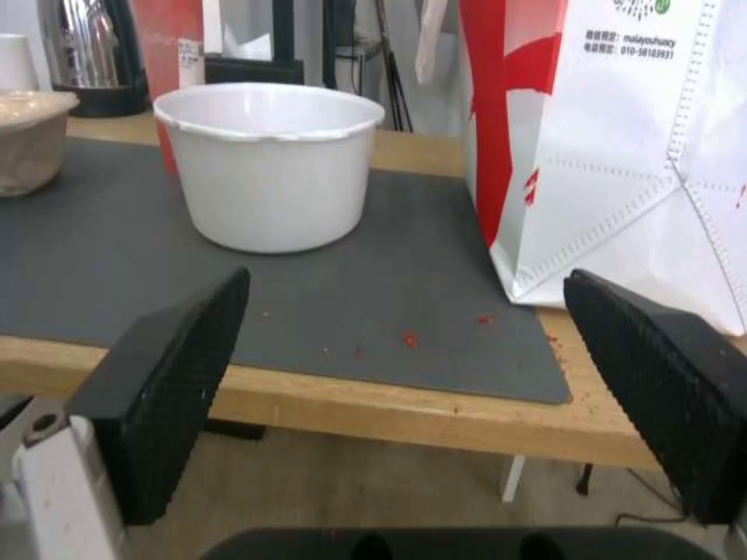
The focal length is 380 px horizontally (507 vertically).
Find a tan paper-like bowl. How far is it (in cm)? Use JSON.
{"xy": [26, 141], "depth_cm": 39.6}
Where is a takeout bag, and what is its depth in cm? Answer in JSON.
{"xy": [623, 148], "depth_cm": 27.2}
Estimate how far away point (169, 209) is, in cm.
43.3
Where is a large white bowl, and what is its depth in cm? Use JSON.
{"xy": [268, 164], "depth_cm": 31.7}
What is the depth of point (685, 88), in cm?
25.6
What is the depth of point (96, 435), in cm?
6.6
